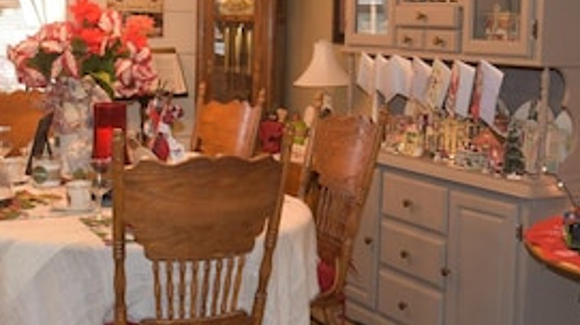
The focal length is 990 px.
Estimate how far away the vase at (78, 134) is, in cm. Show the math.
Opposite edges: (76, 78), (67, 178)
True span ≈ 34.5 cm
Span in the image = √((76 − 67)² + (178 − 78)²) = 100 px
Depth = focal length × true span ÷ span in the image = 990 × 34.5 ÷ 100 = 341.6 cm
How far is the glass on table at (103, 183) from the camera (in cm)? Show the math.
Opposite edges: (109, 155), (108, 218)
True span ≈ 19.8 cm
Span in the image = √((109 − 108)² + (218 − 155)²) = 63 px
Depth = focal length × true span ÷ span in the image = 990 × 19.8 ÷ 63 = 311.1 cm
